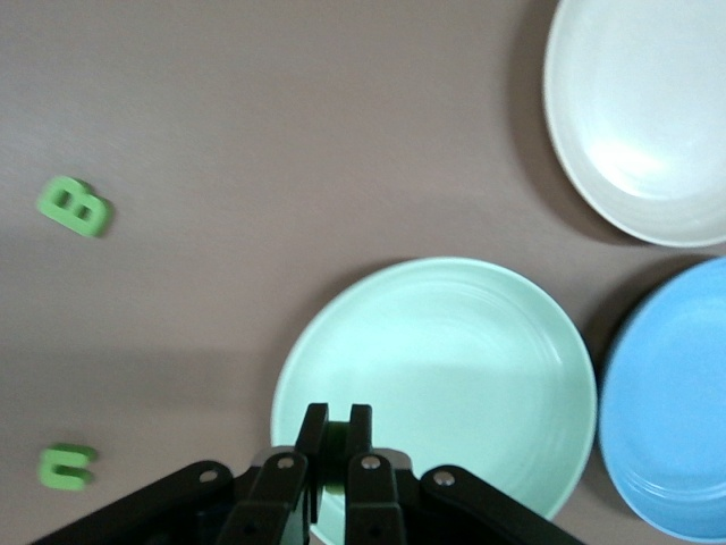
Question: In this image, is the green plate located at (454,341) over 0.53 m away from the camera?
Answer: no

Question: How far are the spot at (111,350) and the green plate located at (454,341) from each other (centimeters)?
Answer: 20.5 cm

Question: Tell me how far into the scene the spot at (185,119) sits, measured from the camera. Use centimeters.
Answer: 24.6 cm

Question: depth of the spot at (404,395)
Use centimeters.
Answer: 27.4 cm

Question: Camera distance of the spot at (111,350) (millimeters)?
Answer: 255 mm

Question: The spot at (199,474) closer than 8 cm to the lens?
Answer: no

